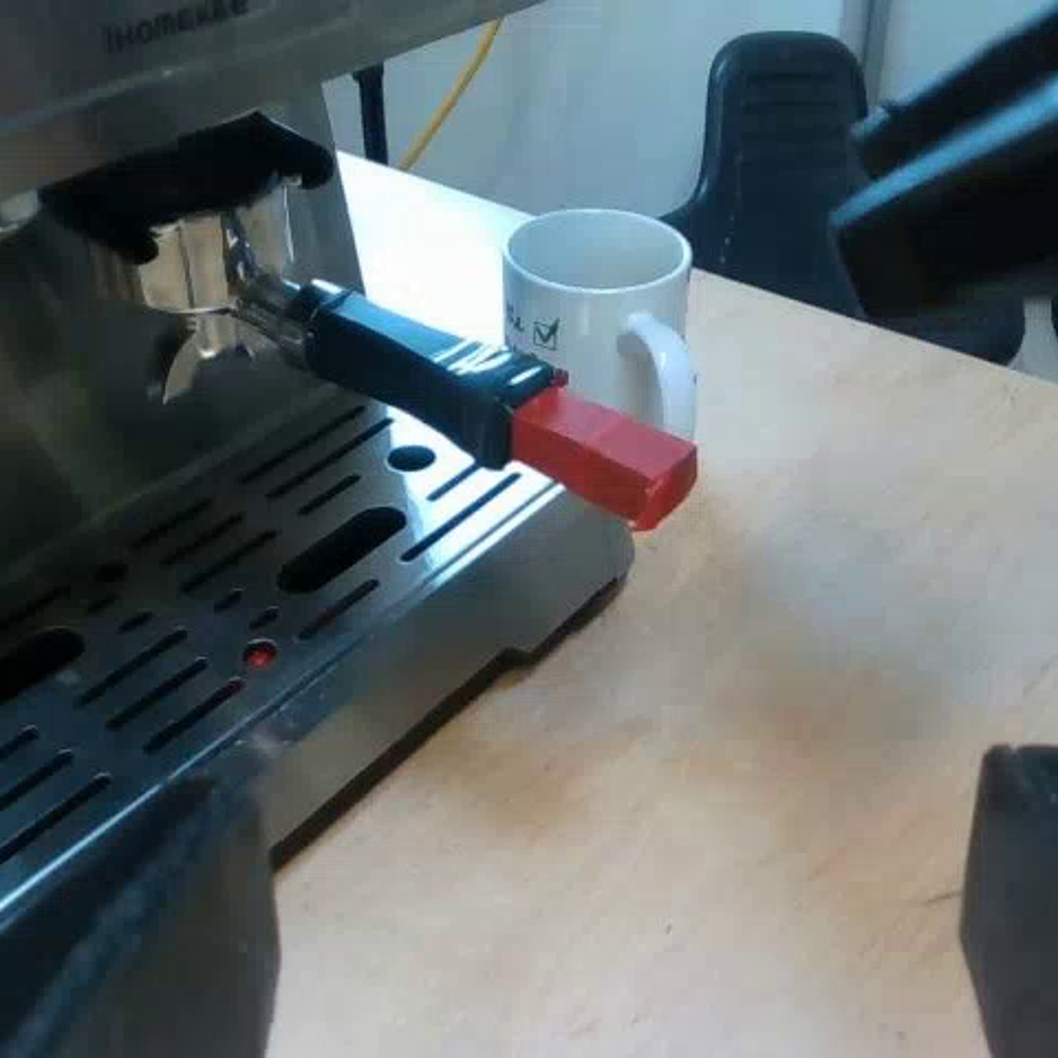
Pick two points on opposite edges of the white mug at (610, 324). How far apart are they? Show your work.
Real span ≈ 7.6 cm
Endpoints: (505, 324), (684, 324)
Span in pixels = 684 − 505 = 179 px
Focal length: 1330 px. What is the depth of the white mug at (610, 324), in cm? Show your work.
Distance from the camera = focal length × real span ÷ span in pixels = 1330 × 7.6 ÷ 179 = 56.5 cm
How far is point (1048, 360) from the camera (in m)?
1.491
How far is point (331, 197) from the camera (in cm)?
50.0
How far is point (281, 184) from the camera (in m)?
0.392
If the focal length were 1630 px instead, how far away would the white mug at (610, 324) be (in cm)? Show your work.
Distance from the camera = focal length × real span ÷ span in pixels = 1630 × 7.6 ÷ 179 = 69.2 cm
